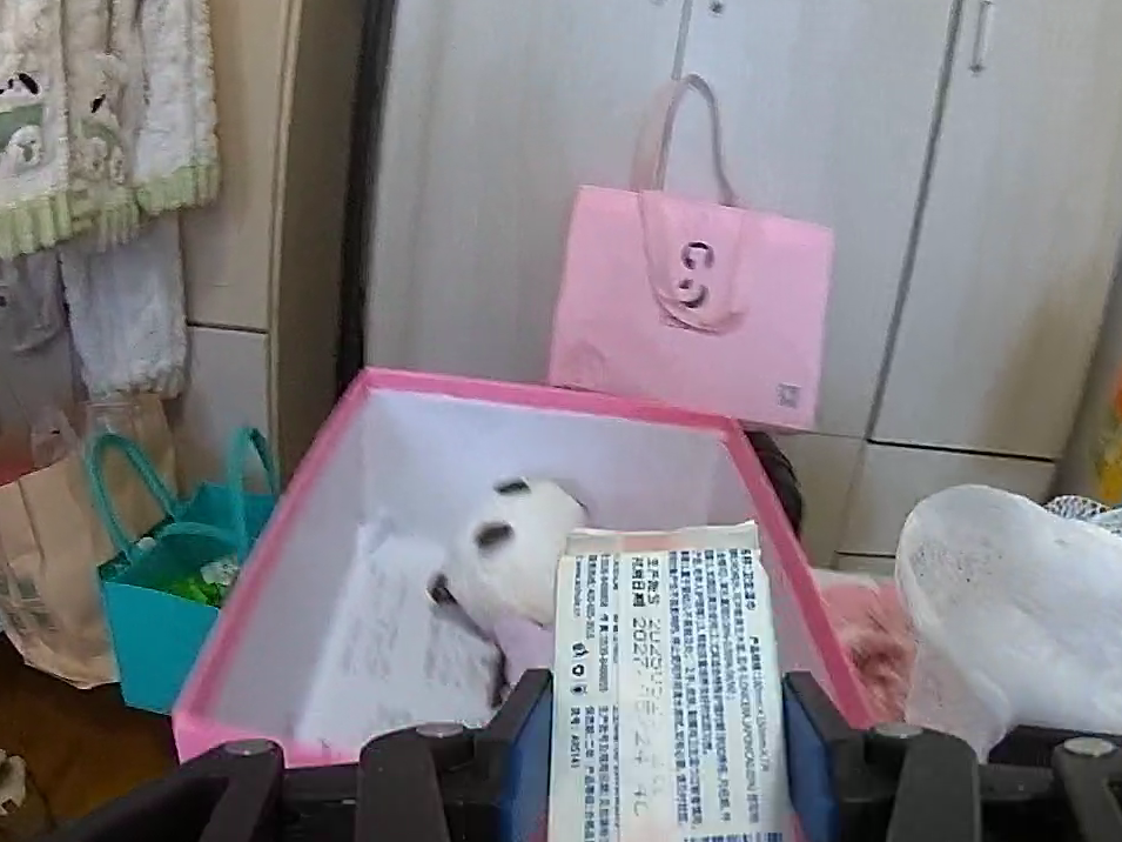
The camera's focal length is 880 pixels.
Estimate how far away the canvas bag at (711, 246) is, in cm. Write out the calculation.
True span ≈ 31.4 cm
Opposite edges: (571, 224), (831, 266)
Span in pixels = √((831 - 571)² + (266 - 224)²) = 263 px
Distance from the camera = focal length · true span / span in pixels = 880 · 31.4 / 263 = 105.1 cm
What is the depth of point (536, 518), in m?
0.423
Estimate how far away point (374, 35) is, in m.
1.021
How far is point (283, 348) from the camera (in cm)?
122.1
